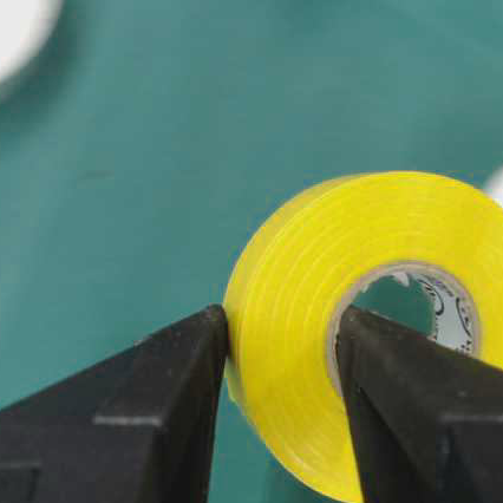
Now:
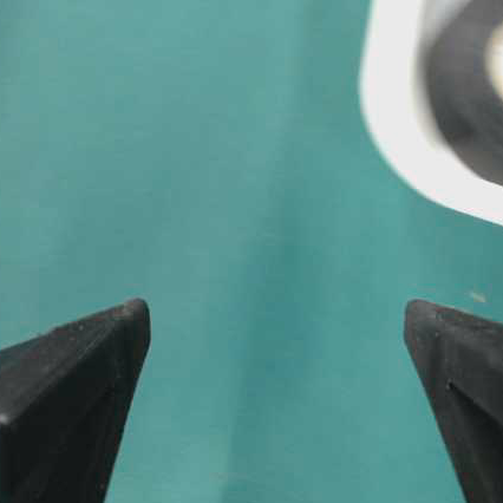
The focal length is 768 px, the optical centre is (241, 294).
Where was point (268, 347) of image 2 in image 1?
out of view
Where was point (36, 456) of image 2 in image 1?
on the gripper
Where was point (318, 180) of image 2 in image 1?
out of view
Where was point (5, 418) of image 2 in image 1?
on the gripper
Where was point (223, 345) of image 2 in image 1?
out of view
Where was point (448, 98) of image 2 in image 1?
out of view
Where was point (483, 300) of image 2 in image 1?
out of view
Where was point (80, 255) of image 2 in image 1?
out of view
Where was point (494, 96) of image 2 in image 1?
out of view
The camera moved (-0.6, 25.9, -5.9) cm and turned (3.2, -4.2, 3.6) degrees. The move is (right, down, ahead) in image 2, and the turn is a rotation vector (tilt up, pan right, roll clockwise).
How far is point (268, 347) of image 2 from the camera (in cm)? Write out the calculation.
Match in image 1: out of view, so can't triangulate
Estimated depth ≈ 23.5 cm
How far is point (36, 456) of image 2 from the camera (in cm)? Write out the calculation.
Match in image 1: it moves with the camera, so can't triangulate
Estimated depth ≈ 9.7 cm
